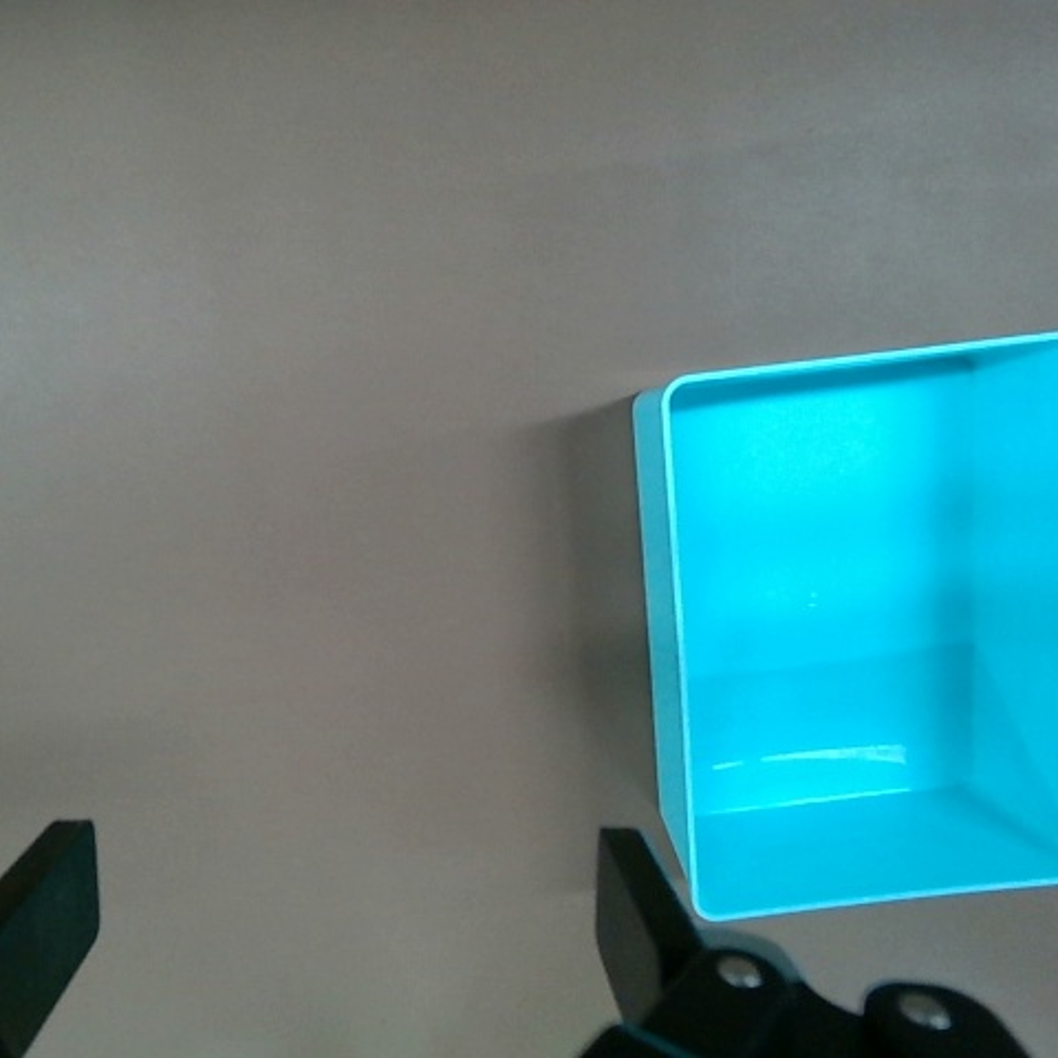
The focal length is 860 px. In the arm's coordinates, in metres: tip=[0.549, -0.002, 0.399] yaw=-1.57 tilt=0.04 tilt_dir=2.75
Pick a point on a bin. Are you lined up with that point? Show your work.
Bin: pixel (666, 662)
Going straight down, the gripper lands at: (396, 532)
Offset right in the image ~ 0.167 m
Offset up in the image ~ -0.077 m
Image right, in the arm's axes = (cos(yaw), sin(yaw)) = (cos(-1.57), sin(-1.57)) = (0.001, -1.000)
Image up, in the arm's axes = (-sin(yaw), cos(yaw)) = (1.000, 0.001)
Move = offset right * image right + offset up * image up = 0.167 * (0.001, -1.000) + (-0.077) * (1.000, 0.001) = (-0.077, -0.167) m
Target = tip + move = (0.549, -0.002) + (-0.077, -0.167) = (0.472, -0.169) m
Distance to move = sqrt((-0.077)**2 + (-0.167)**2) = 0.184 m
Lined up (within 0.02 m)? 0.184 >= 0.02, so no
